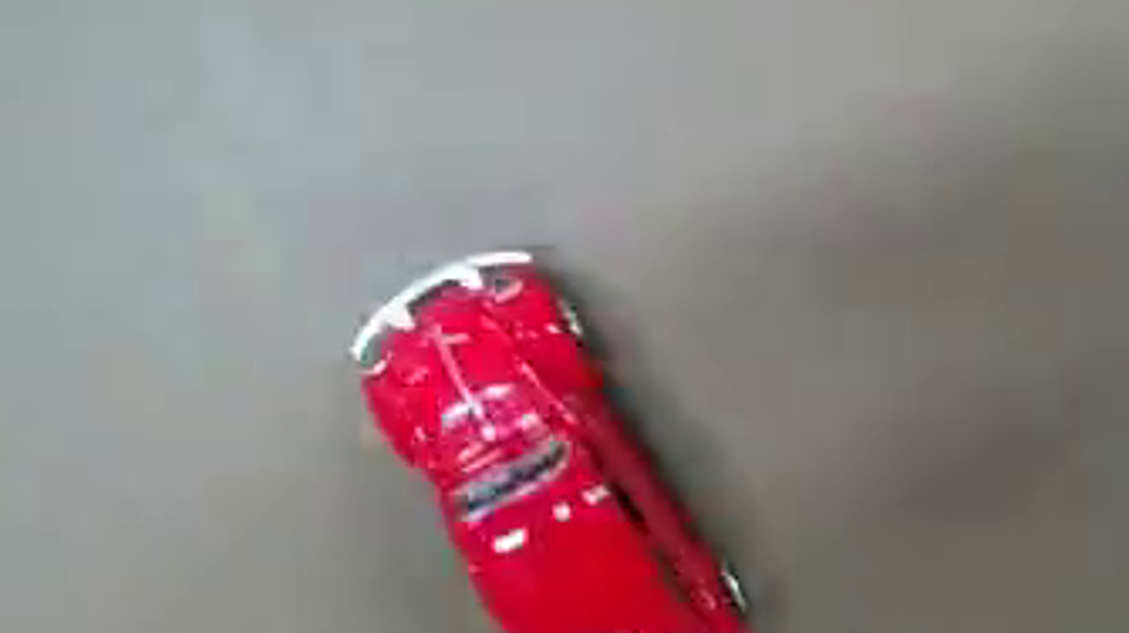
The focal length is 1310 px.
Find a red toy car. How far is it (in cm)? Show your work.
Position in the image: (591, 567)
Opposite edges: (471, 566), (649, 458)
Span in the image = √((649 − 471)² + (566 − 458)²) = 208 px
Actual span ≈ 4.2 cm
Depth = focal length × actual span / span in the image = 1310 × 4.2 / 208 = 26.5 cm
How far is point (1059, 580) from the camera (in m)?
0.298
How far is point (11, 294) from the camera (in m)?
0.278
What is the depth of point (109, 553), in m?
0.291
